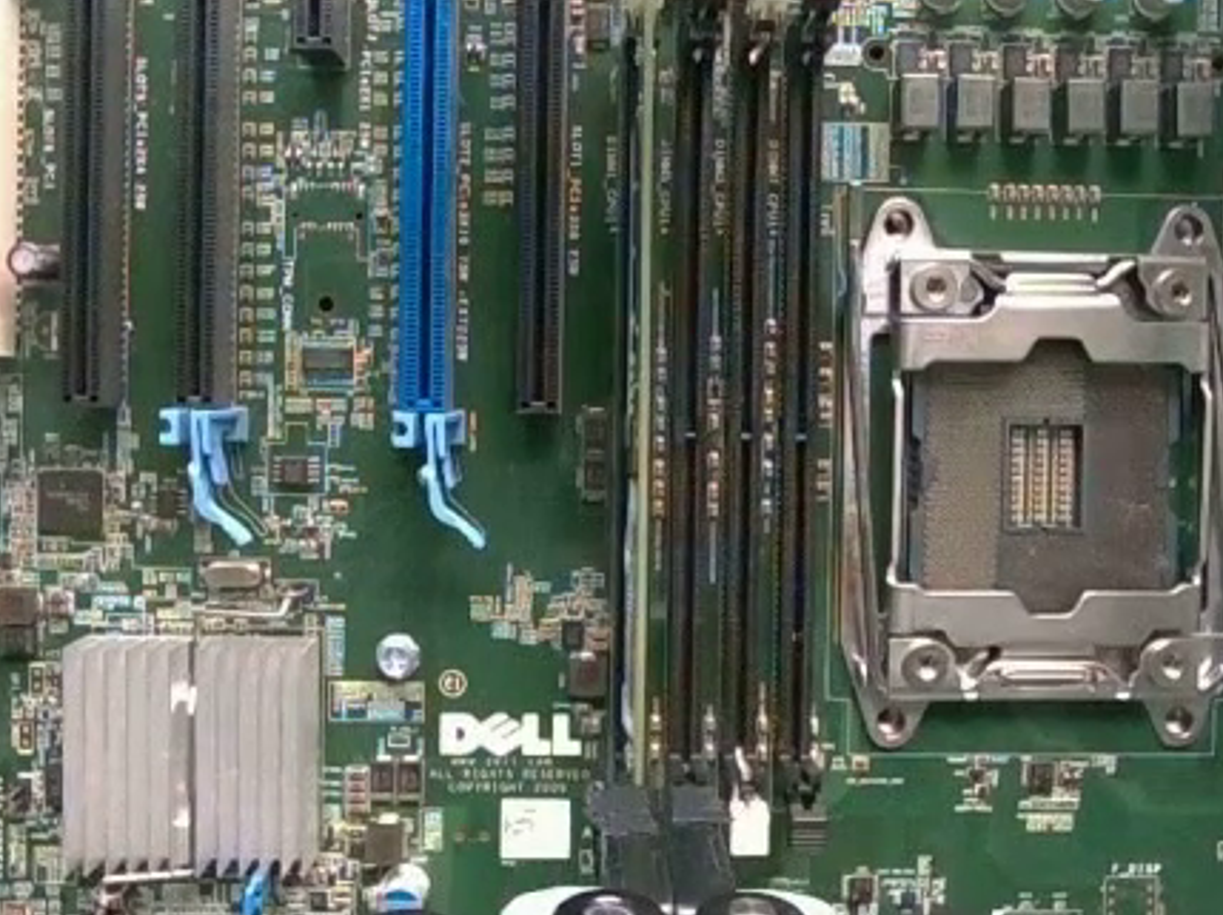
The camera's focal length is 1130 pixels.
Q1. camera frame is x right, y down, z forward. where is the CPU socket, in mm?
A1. [84, 18, 212]

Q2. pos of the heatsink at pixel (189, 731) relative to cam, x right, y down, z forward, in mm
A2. [-75, 59, 202]

